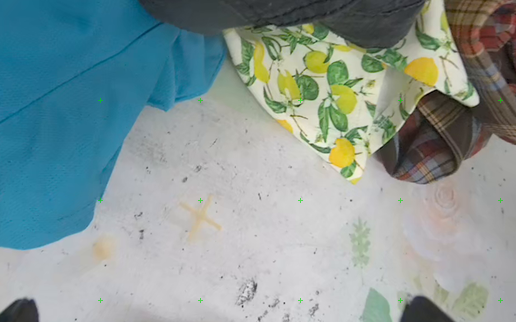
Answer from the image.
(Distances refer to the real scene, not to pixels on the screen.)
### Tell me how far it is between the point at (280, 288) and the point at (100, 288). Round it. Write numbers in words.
Twelve centimetres.

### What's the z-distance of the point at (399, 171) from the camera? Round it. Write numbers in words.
Thirty-one centimetres.

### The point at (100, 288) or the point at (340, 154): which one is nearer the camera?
The point at (100, 288).

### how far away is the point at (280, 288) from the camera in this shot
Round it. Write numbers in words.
Twenty-eight centimetres.

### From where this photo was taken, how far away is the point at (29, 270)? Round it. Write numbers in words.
Twenty centimetres.

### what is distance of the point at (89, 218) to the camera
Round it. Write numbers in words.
Twenty centimetres.

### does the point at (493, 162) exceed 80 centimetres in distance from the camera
Nope.

